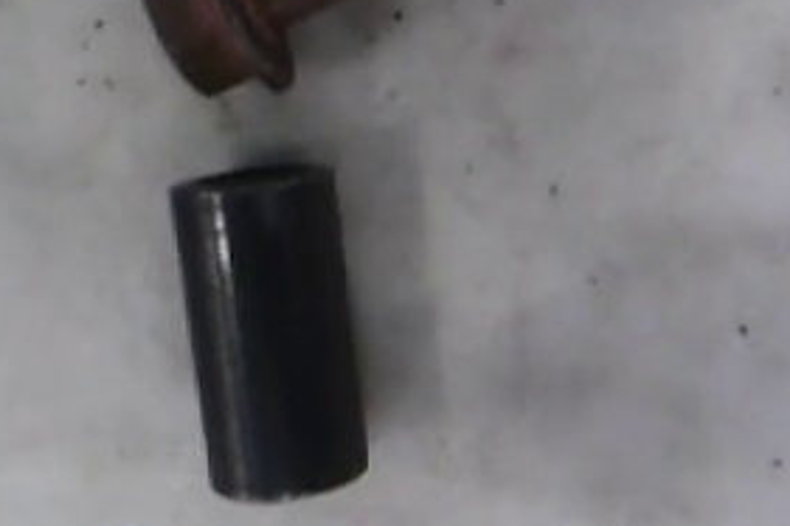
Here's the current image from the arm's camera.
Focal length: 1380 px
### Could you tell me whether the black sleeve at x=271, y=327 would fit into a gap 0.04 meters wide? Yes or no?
yes

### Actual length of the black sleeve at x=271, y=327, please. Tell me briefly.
0.034 meters end to end.

